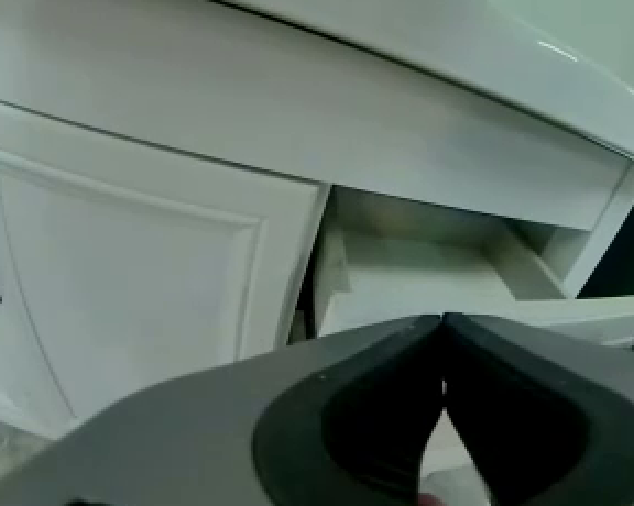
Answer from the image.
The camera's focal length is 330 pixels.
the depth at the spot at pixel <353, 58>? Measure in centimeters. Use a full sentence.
The spot at pixel <353, 58> sits 16.9 cm from the camera.
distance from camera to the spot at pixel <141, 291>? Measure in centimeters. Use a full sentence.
The depth of the spot at pixel <141, 291> is 27.4 cm.
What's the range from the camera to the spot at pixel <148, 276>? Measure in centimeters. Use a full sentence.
In this image, the depth of the spot at pixel <148, 276> is roughly 26.5 cm.
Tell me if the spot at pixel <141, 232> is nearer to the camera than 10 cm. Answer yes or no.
no
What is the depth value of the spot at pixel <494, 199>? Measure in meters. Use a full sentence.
In camera coordinates, the spot at pixel <494, 199> has a depth of 0.234 m.
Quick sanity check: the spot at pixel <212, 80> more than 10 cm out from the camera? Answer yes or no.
yes
